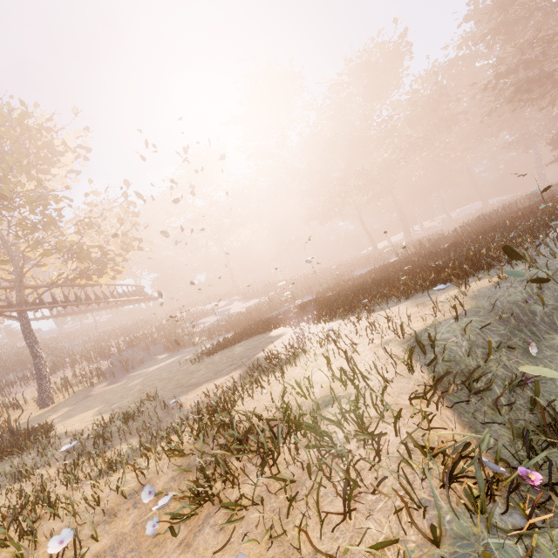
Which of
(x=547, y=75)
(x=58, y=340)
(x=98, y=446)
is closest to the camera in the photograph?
(x=98, y=446)

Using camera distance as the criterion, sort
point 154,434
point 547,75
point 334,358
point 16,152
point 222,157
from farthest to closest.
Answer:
1. point 547,75
2. point 16,152
3. point 222,157
4. point 154,434
5. point 334,358

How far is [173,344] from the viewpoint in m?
24.0

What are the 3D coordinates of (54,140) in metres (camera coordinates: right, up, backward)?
(-17.46, 10.75, -21.70)

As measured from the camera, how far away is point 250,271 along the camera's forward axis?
76250mm

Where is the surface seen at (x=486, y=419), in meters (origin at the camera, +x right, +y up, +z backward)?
(2.12, -1.44, -2.86)

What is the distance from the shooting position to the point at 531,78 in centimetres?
2803

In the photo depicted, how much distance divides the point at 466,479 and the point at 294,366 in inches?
159

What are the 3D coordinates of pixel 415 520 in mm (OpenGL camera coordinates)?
(919, -1629, -1879)

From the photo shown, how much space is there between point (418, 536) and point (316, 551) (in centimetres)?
71

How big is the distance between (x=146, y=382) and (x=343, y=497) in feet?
41.7

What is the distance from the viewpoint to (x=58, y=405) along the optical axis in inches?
670

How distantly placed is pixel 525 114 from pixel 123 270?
224ft

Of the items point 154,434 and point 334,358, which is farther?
point 154,434

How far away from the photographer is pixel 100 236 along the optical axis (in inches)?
834

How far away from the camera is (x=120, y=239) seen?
19.9 metres

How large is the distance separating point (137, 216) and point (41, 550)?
65.4 ft

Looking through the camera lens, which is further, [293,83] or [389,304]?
[293,83]

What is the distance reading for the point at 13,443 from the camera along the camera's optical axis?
27.9 feet

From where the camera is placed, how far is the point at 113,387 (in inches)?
655

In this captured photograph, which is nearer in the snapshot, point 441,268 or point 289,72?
point 441,268

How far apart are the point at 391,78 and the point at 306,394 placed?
63.8m

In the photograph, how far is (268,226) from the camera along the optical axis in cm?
7531
